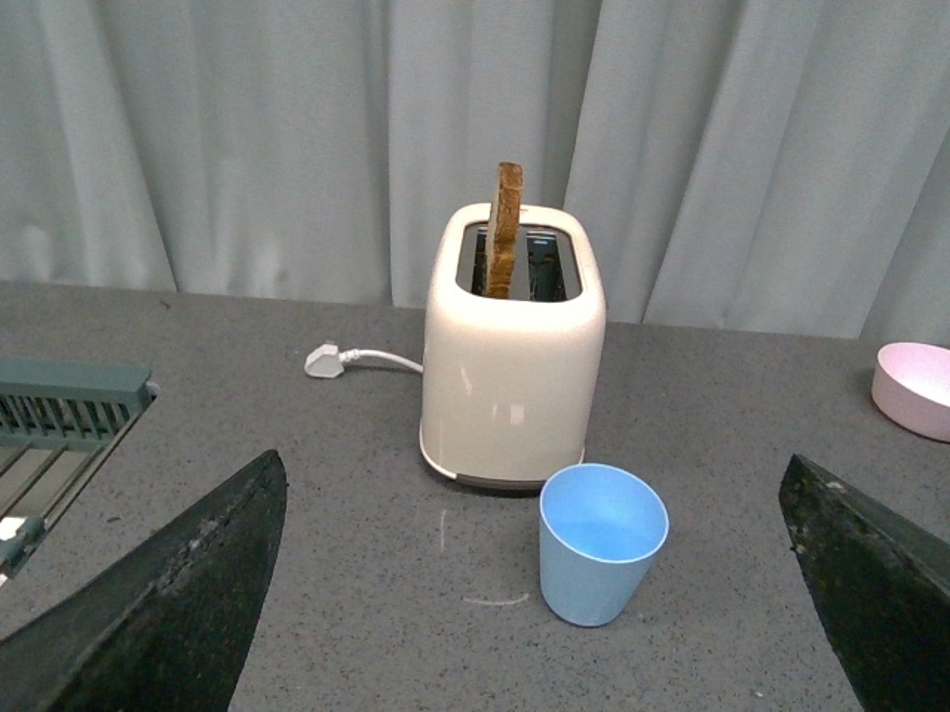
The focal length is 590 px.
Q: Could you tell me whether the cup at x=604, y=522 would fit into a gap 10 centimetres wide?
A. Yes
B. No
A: A. Yes
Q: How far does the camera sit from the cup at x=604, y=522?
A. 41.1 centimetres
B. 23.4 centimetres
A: A. 41.1 centimetres
